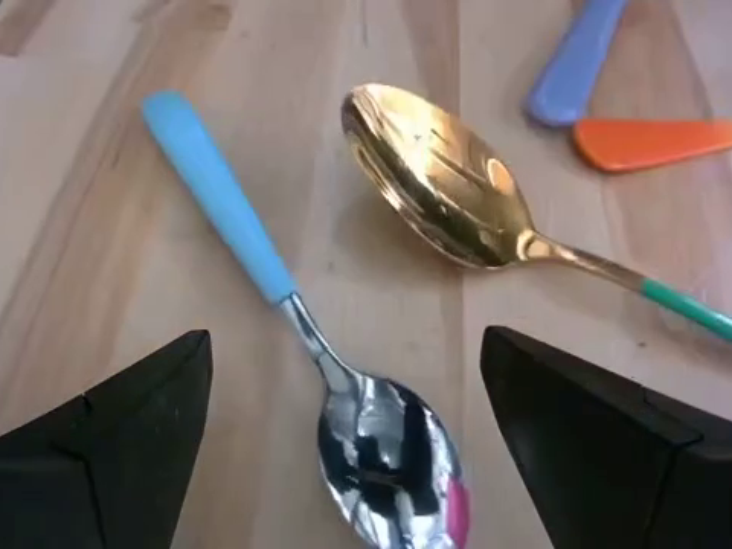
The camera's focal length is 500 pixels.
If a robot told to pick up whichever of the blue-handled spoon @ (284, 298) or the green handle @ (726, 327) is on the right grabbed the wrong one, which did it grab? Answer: the blue-handled spoon
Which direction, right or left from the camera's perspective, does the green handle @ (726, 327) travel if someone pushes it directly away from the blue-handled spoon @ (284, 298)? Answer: right
